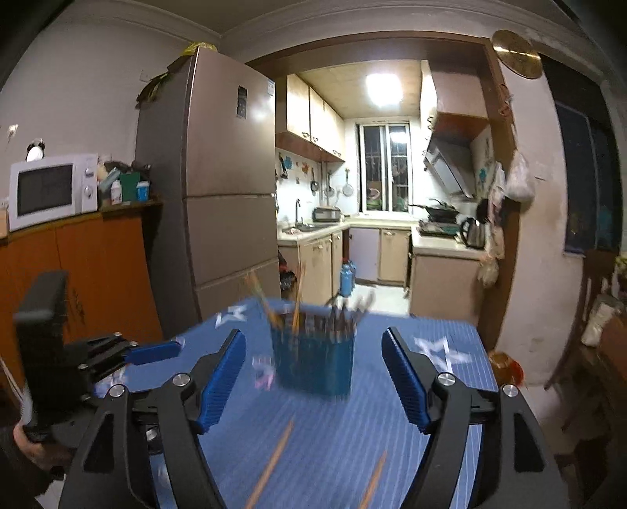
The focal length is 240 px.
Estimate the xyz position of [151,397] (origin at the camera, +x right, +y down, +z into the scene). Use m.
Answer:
(-0.062, 0.051, 0.068)

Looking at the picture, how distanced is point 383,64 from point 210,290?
2175 millimetres

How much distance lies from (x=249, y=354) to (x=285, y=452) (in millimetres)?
276

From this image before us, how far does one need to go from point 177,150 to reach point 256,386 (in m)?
0.88

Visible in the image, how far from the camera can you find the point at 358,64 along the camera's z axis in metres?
1.51

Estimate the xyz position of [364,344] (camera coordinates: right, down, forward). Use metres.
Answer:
(0.124, 0.186, 0.548)

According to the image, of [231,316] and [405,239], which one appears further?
[405,239]

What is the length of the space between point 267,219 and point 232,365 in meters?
1.16

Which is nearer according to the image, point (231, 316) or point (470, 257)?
point (231, 316)

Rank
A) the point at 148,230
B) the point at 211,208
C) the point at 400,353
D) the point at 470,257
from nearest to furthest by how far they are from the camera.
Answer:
the point at 400,353 → the point at 211,208 → the point at 148,230 → the point at 470,257

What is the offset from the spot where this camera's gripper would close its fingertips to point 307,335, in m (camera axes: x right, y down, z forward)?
(-0.008, 0.066, 0.223)

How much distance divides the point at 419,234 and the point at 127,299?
6.928 ft

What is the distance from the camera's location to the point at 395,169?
3.09 m

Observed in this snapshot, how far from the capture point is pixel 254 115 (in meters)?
0.99

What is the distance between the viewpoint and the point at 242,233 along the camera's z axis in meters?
1.06

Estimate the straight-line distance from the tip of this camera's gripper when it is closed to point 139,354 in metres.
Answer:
0.17

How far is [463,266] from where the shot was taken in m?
1.28

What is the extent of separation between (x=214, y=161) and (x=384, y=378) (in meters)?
0.94

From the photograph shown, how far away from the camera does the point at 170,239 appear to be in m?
0.89

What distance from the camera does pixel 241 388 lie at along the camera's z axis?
404 mm

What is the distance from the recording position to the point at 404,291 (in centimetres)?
277.1

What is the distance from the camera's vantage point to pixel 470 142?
5.021ft

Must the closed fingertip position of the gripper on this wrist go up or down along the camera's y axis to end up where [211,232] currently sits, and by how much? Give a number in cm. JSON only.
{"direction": "up", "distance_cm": 17.2}

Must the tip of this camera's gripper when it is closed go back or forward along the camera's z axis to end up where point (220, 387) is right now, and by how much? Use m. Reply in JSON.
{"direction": "back", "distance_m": 0.046}

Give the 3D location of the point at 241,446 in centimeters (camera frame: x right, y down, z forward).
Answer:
(-10.5, 26.5, 27.2)

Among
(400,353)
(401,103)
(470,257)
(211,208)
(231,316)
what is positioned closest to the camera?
(400,353)

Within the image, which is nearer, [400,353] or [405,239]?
[400,353]
